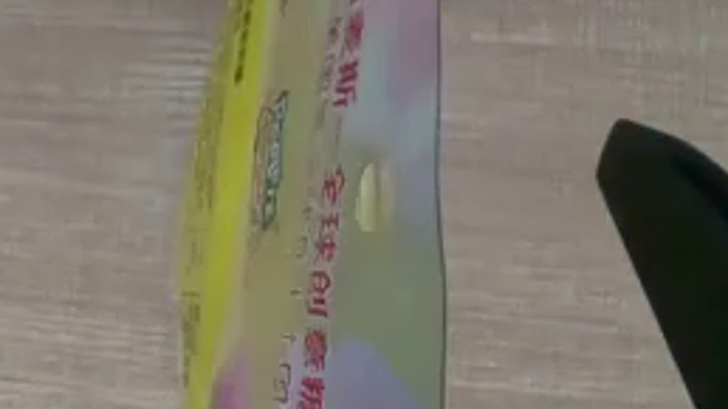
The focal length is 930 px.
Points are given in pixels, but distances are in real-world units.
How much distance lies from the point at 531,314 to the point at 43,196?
0.543 feet

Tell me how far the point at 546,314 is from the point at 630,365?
0.03 meters

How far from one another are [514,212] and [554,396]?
61 mm

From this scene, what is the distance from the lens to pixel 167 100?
0.988 ft

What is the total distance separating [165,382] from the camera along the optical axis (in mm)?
297

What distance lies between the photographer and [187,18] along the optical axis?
0.30 meters

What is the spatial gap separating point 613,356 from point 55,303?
0.600ft

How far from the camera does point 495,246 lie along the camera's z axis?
1.049 feet

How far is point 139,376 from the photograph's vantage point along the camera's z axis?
0.968ft

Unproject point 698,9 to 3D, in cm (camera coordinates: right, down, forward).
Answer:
(10.7, -6.5, 33.5)

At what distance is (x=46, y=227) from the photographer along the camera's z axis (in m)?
0.29

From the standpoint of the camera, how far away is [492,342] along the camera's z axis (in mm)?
317

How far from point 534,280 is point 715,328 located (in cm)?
21.7

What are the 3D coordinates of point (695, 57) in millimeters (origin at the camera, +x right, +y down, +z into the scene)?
(106, -49, 334)

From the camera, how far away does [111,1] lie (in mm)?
301

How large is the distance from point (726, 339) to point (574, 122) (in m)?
0.23

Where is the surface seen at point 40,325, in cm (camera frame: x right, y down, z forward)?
(-10.6, 4.0, 29.1)

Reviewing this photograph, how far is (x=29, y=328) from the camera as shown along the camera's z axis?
0.952 ft
